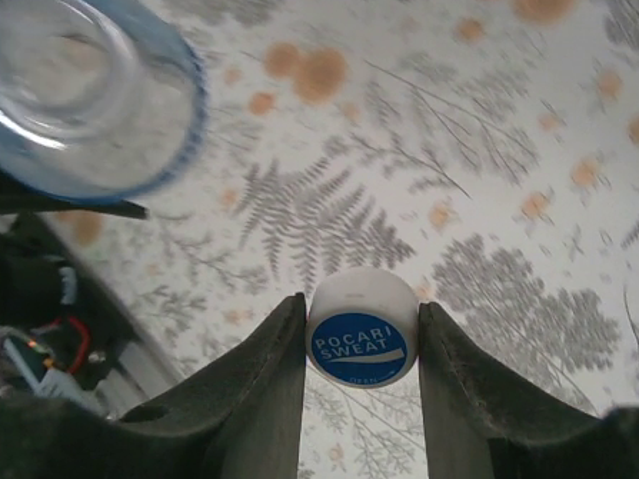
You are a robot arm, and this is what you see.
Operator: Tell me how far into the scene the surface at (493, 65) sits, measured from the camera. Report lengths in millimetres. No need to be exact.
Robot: 371 millimetres
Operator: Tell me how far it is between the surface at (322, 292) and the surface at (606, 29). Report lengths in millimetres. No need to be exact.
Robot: 301 millimetres
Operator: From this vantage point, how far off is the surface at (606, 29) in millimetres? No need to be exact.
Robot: 338 millimetres
